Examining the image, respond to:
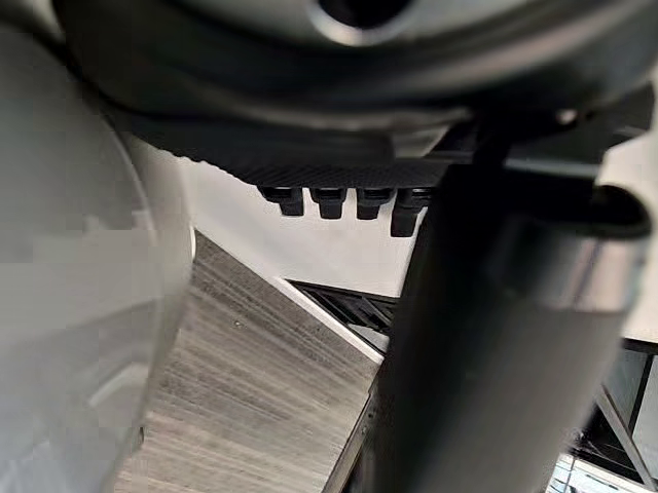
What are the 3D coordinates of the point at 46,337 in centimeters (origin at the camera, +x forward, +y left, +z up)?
(9.6, 9.6, -2.4)

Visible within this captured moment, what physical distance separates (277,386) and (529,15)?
88.9 cm

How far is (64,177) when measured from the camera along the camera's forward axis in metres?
0.09

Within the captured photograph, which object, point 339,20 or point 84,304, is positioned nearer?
point 339,20

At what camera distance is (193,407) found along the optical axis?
27.86 inches

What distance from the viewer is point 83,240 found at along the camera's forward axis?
98 millimetres

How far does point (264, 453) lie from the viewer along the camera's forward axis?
0.81 meters

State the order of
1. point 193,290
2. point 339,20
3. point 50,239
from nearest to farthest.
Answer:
1. point 339,20
2. point 50,239
3. point 193,290

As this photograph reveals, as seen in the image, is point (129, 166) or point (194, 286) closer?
point (129, 166)

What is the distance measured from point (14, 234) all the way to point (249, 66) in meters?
0.10

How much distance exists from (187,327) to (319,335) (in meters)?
0.35

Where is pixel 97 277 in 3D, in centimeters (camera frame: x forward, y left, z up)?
(10.2, 8.3, -0.5)

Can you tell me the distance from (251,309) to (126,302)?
69.4 centimetres

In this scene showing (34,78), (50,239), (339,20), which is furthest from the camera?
(50,239)

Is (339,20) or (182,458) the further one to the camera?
(182,458)

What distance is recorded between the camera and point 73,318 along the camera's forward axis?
100 mm

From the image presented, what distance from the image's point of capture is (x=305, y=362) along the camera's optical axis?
86.8 centimetres

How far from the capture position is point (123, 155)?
0.08m

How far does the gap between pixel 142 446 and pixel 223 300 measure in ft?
1.13

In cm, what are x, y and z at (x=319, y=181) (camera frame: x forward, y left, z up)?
(7.4, 0.6, 2.0)

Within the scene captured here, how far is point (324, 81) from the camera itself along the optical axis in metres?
0.04

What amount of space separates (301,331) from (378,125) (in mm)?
841

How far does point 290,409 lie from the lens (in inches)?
33.32
